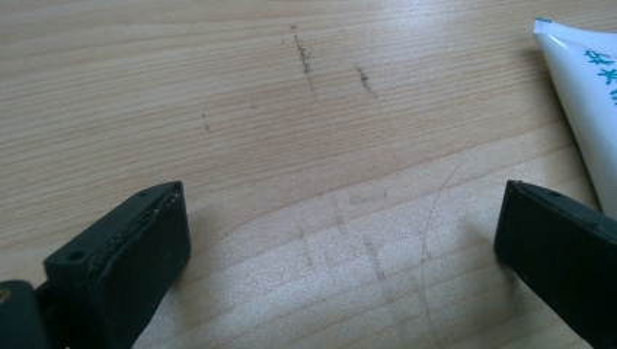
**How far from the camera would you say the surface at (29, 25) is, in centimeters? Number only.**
14.3

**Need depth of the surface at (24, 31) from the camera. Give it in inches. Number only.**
5.6

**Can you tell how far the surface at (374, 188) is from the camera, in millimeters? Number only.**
106

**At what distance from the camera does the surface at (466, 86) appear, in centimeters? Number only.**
12.4

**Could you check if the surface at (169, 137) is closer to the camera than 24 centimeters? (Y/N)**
Y

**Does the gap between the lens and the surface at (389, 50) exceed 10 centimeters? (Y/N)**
Y

